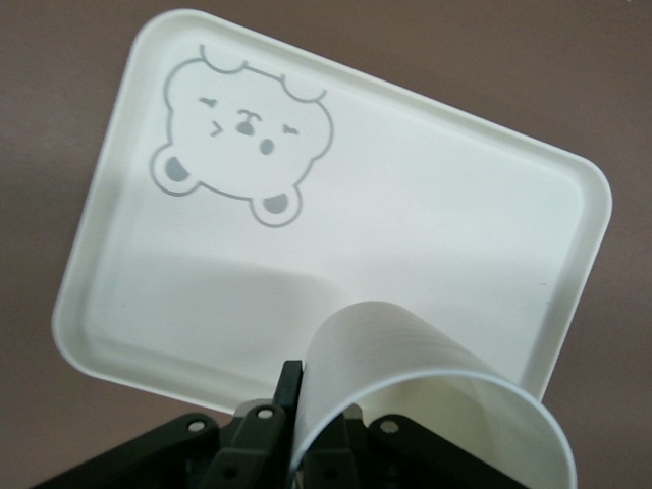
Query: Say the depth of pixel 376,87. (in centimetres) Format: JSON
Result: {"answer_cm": 23.9}
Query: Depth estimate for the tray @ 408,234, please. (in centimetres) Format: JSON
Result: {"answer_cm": 25.2}
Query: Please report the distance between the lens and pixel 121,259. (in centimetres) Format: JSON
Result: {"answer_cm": 23.8}
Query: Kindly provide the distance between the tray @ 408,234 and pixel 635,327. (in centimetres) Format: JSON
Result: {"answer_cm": 17.6}
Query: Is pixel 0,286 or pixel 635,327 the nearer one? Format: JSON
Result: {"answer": "pixel 0,286"}
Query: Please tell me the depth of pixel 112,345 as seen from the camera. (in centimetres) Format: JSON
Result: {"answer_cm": 24.1}
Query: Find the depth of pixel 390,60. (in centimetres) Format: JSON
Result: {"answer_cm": 24.4}
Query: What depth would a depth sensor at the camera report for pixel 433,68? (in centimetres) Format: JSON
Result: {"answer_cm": 24.6}
